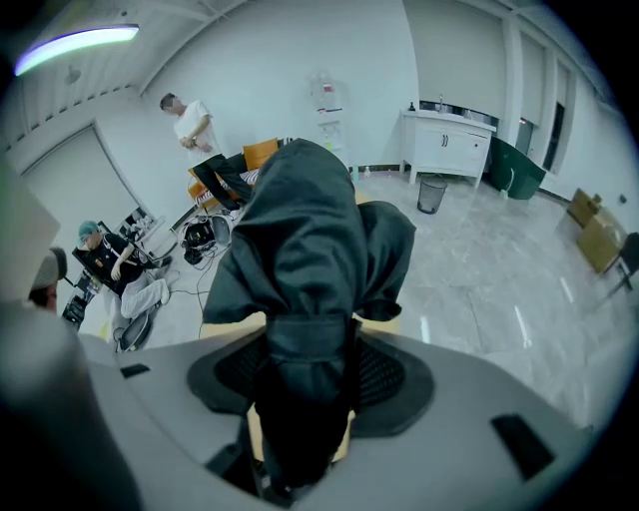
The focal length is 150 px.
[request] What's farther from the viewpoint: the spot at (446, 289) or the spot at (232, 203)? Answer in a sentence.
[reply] That's the spot at (232, 203).
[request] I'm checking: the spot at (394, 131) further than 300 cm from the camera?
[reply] no
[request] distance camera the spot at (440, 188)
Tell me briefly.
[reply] Estimated at 88.3 cm.
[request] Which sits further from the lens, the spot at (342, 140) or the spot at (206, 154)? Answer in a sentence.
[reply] The farther one is the spot at (342, 140).
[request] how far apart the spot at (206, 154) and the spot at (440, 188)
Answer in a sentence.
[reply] My estimate is 209.1 cm.
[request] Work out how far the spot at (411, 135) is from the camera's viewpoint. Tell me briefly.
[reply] About 112.7 cm.
